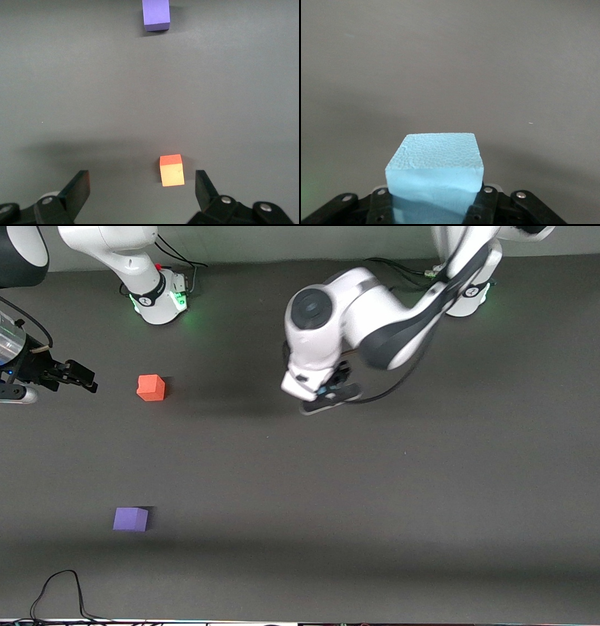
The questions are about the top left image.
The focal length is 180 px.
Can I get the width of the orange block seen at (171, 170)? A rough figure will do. 6 centimeters
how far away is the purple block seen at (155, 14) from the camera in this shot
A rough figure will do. 42 centimeters
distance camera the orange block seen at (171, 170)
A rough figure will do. 48 centimeters
